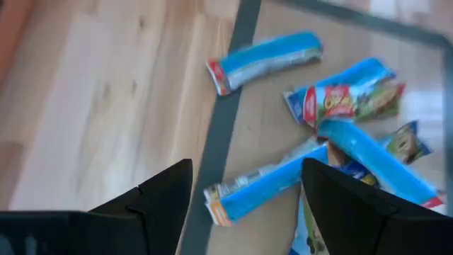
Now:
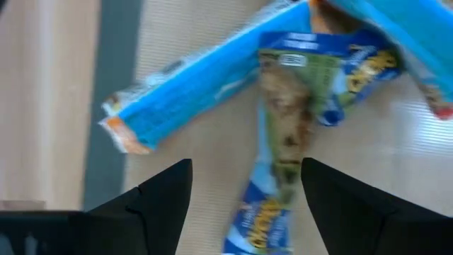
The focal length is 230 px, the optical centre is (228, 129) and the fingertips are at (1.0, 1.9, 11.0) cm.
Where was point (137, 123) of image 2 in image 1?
[230, 207]
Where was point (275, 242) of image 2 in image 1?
out of view
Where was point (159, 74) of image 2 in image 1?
[245, 178]
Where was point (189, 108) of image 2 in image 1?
[261, 198]
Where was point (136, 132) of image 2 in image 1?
[228, 212]
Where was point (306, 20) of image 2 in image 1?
[326, 155]
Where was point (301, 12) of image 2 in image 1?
[323, 151]
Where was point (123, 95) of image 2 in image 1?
[220, 188]
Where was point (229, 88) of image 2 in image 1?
[283, 188]
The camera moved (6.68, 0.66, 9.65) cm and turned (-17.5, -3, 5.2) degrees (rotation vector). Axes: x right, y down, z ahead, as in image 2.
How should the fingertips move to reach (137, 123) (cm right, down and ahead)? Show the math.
Same point in image 1: (230, 207)
Lens distortion: small
Without the rotation = (230, 207) rotated by (17.5, 3, -5.2) degrees = (245, 133)
Shift in x = 245 - 137 = 108 px
Pixels from centre = 245 - 228 = 17 px
Depth = (focal length · move right - pixels from centre · move ahead) / shift = (230 · 6.68 - 17 · 9.65) / 108 = (1536.4 - 164.05) / 108 = 1372.35 / 108 = 12.7 cm
Right of the camera = (x - centre x) · depth / focal length = (137 - 228) · 12.7 / 230 = -5.0 cm
Down from the camera = (y - centre y) · depth / focal length = (123 - 129) · 12.7 / 230 = -0.3 cm
Offset = (right, down, depth) - fingertips = (-5.0, -0.3, 12.7) - (1.0, 1.9, 11.0) = (-6.0, -2.2, 1.7) cm
Is that point where the fingertips would close? no
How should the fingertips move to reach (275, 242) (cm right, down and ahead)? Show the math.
Same point in image 1: out of view, so can't triangulate
Depth ≈ 13.4 cm
Right of the camera = (x - centre x) · depth / focal length = (275 - 228) · 13.4 / 230 = 2.7 cm
Down from the camera = (y - centre y) · depth / focal length = (242 - 129) · 13.4 / 230 = 6.6 cm
Offset = (right, down, depth) - fingertips = (2.7, 6.6, 13.4) - (1.0, 1.9, 11.0) = (1.7, 4.7, 2.4) cm
Is that point where the fingertips would close? no
